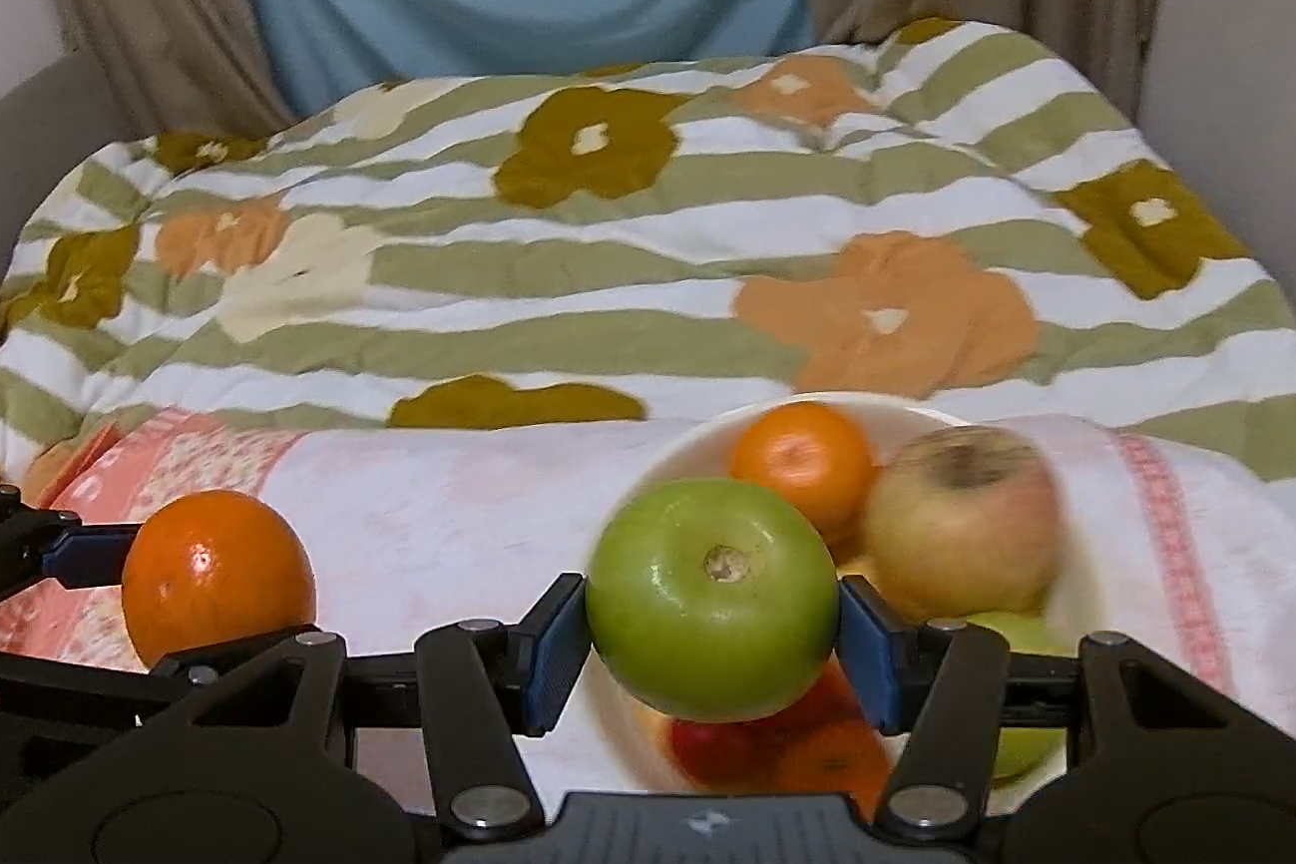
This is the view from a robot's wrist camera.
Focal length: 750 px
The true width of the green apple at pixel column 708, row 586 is 4.4 centimeters.
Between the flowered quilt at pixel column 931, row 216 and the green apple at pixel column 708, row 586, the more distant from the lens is the flowered quilt.
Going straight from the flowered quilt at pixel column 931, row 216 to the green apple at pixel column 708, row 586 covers 70.3 centimeters.
